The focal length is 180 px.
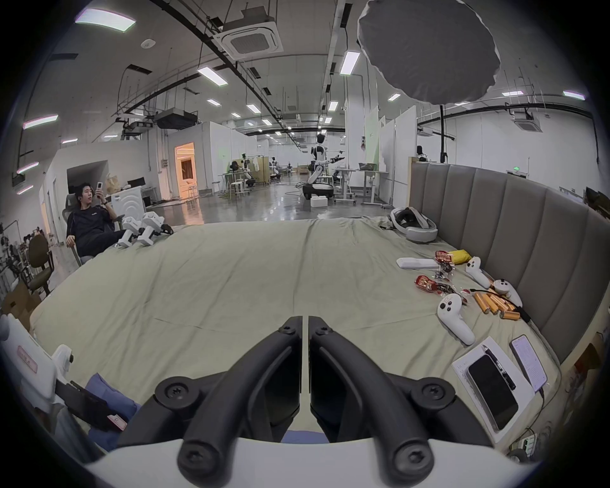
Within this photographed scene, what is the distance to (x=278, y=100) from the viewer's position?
6.025 m

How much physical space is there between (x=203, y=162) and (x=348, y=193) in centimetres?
558.4

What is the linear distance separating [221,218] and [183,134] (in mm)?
5524

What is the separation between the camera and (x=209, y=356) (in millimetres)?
260

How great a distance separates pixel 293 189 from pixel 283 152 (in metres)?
2.384

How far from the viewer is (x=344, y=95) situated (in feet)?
16.474

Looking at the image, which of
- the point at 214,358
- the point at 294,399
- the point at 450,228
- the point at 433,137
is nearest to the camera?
the point at 294,399

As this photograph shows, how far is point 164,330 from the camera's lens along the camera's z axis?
0.955 feet

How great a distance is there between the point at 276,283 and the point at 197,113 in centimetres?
828.6

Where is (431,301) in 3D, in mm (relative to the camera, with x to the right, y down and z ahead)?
(317, 144, 367)

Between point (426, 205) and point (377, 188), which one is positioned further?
point (377, 188)

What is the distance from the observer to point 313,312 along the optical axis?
37.6 cm

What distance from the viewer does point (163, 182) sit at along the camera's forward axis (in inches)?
216.65

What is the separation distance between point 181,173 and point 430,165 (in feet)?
26.783

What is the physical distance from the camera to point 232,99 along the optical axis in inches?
210.17

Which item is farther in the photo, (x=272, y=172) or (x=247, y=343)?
(x=272, y=172)

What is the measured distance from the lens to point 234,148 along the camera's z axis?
6.535m

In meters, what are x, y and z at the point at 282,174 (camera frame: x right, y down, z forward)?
(-0.874, -2.732, 6.702)

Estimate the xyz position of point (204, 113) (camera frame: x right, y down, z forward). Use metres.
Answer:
(-4.102, -5.339, 5.327)

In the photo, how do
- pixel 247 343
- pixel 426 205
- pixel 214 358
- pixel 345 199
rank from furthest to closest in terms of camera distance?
pixel 345 199 > pixel 426 205 > pixel 247 343 > pixel 214 358

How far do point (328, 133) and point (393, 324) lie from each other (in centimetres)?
766.1

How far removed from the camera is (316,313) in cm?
37.3

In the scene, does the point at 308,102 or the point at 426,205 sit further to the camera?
the point at 308,102
